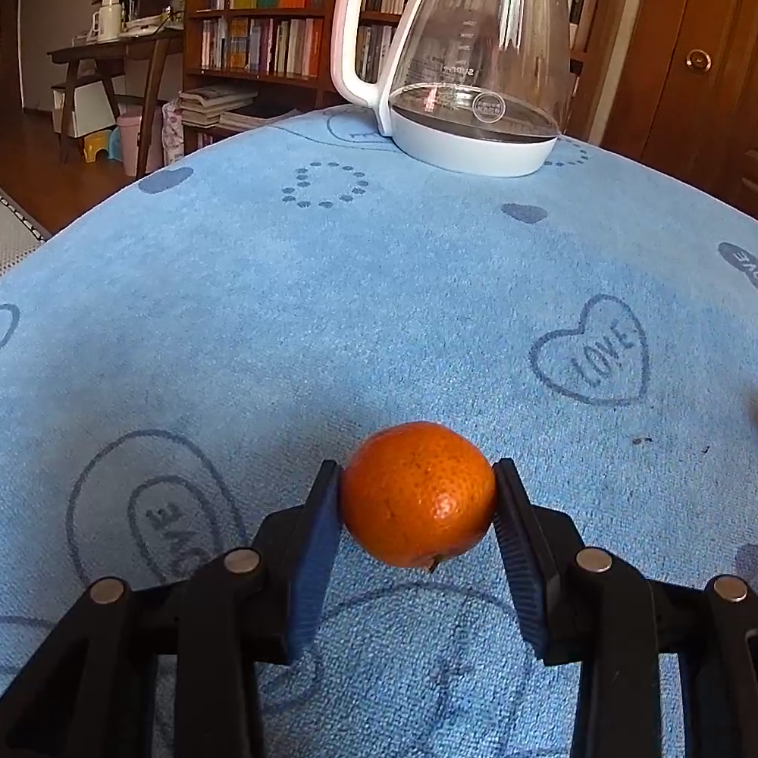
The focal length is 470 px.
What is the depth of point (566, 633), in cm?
6.5
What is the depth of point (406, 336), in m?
0.196
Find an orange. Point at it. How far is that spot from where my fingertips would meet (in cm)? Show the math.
Where the fingertips would meet: at (416, 474), depth ~ 13.1 cm
Orange: at (415, 496), depth ~ 9.8 cm
Ahead = object depth - fingertip depth = 9.8 - 13.1 = -3.3 cm
Right of the fingertips ~ 0.0 cm
Down from the fingertips ~ -0.4 cm
Distance = sqrt(ahead**2 + right**2 + down**2) = sqrt((-3.3)**2 + 0.0**2 + (-0.4)**2) = 3.3 cm
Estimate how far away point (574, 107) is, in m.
1.031
